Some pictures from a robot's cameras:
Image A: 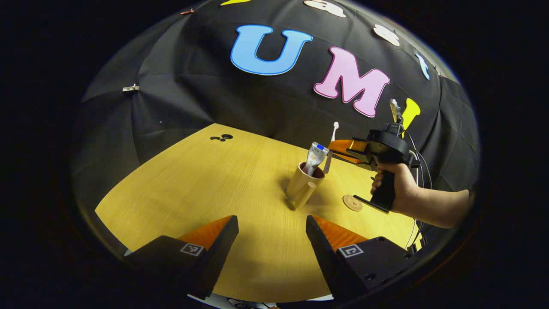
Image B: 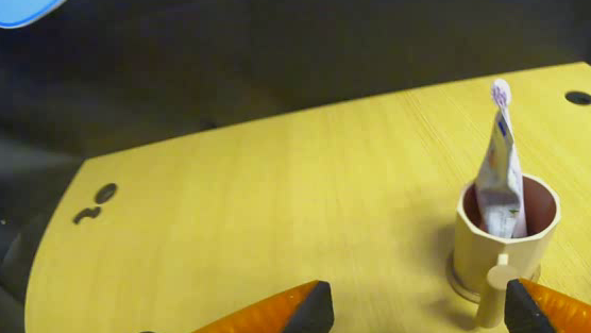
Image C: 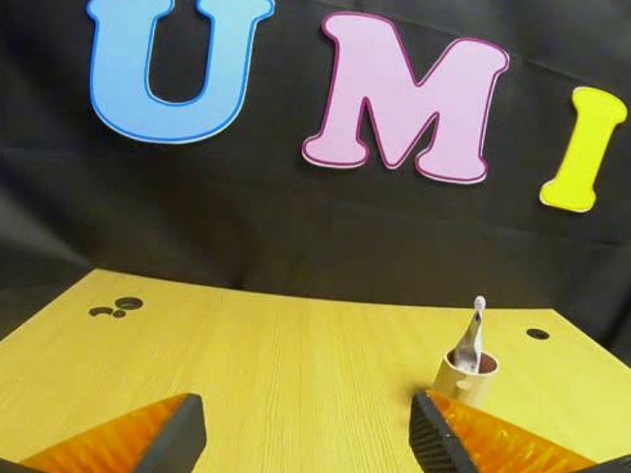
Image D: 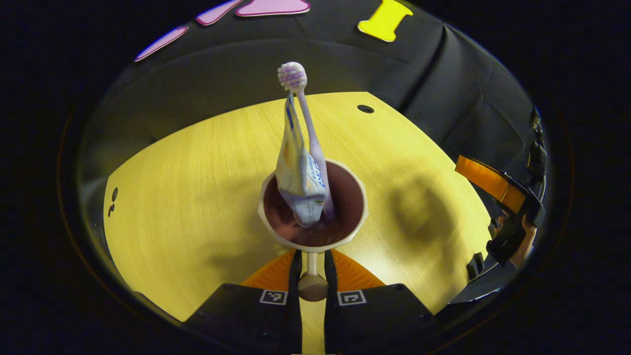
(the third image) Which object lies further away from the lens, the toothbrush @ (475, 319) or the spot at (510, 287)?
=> the spot at (510, 287)
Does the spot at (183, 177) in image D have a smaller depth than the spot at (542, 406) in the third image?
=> yes
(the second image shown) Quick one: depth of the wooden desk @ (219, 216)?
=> 0.409 meters
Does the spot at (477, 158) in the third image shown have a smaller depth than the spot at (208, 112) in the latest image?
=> no
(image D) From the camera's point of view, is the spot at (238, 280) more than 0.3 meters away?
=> no
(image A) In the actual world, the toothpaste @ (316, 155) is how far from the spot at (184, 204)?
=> 0.347 meters
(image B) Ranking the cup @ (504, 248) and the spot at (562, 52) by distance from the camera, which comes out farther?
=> the spot at (562, 52)
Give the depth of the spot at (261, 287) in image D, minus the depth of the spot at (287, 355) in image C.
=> -0.528 meters
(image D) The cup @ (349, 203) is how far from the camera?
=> 0.129 meters
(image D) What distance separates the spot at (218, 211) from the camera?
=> 0.209 meters
